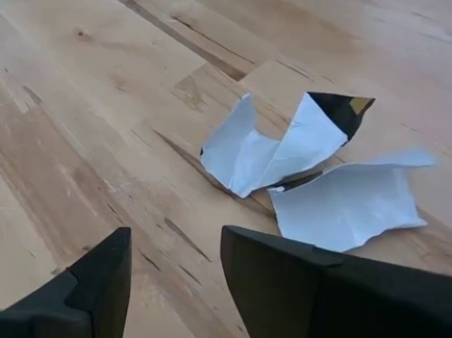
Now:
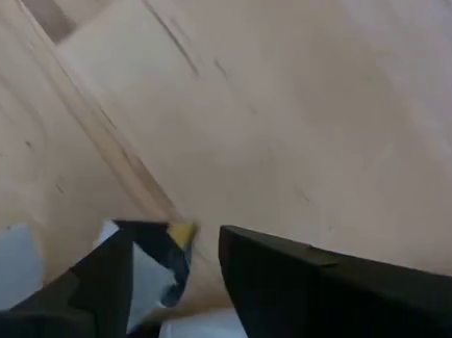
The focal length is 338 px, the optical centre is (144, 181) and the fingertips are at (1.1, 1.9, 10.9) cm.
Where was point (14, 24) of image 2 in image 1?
[215, 77]
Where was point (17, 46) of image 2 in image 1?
[217, 84]
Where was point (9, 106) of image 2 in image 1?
[214, 106]
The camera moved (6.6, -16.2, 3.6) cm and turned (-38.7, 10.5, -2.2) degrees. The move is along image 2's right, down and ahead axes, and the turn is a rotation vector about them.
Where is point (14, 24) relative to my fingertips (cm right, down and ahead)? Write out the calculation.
In image 1: (215, 77)
Lens distortion: small
Without the rotation = (215, 77) rotated by (38.7, -10.5, 2.2) degrees = (188, -299)
Disparity in y = -299 − 24 = -323 px
Pixels from centre = -299 − 181 = -480 px
Depth = (focal length × move down − pixels from centre × move ahead) / disparity = (338 × (-16.2) − (-480) × 3.6) / (-323) = (-5475.6 − (-1728)) / (-323) = -3747.6 / (-323) = 11.6 cm
Right of the camera = (x − centre x) × depth / focal length = (14 − 144) × 11.6 / 338 = -4.5 cm
Down from the camera = (y − centre y) × depth / focal length = (24 − 181) × 11.6 / 338 = -5.4 cm
From the fingertips = (right, down, depth) − fingertips = (-4.5, -5.4, 11.6) − (1.1, 1.9, 10.9) = (-5.6, -7.3, 0.7) cm
If I closed now, would that point be between the fingertips? no
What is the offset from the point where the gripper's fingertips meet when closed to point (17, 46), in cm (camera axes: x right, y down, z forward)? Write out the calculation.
In image 1: (217, 84)
Lens distortion: small
Without the rotation = (217, 84) rotated by (38.7, -10.5, 2.2) degrees = (189, -280)
Disparity in y = -280 − 46 = -326 px
Pixels from centre = -280 − 181 = -461 px
Depth = (focal length × move down − pixels from centre × move ahead) / disparity = (338 × (-16.2) − (-461) × 3.6) / (-326) = (-5475.6 − (-1659.6)) / (-326) = -3816 / (-326) = 11.7 cm
Right of the camera = (x − centre x) × depth / focal length = (17 − 144) × 11.7 / 338 = -4.4 cm
Down from the camera = (y − centre y) × depth / focal length = (46 − 181) × 11.7 / 338 = -4.7 cm
From the fingertips = (right, down, depth) − fingertips = (-4.4, -4.7, 11.7) − (1.1, 1.9, 10.9) = (-5.5, -6.6, 0.8) cm
If I closed now, would that point be between the fingertips? no
